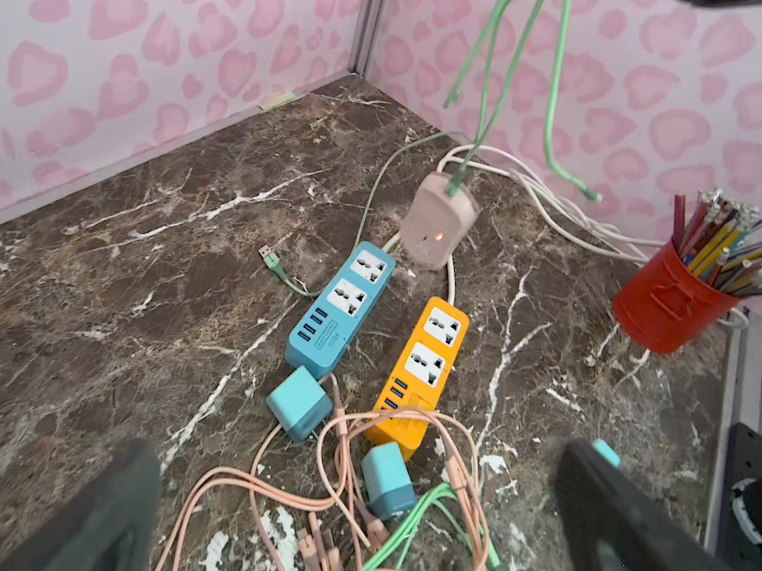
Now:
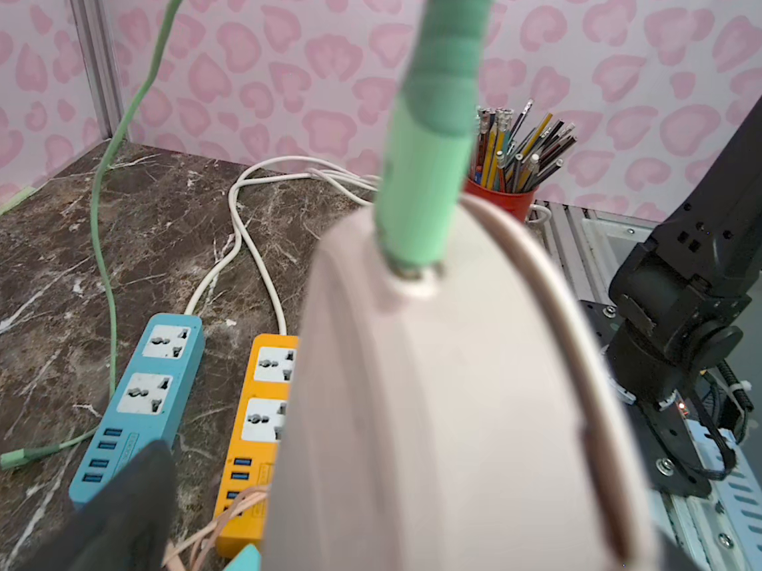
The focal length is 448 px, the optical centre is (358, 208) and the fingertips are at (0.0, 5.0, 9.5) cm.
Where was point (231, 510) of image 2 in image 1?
[386, 412]
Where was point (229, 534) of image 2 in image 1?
[382, 427]
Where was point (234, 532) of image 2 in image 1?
[385, 428]
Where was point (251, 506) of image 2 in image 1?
[400, 418]
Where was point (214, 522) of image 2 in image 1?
[373, 413]
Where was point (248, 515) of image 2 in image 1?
[396, 422]
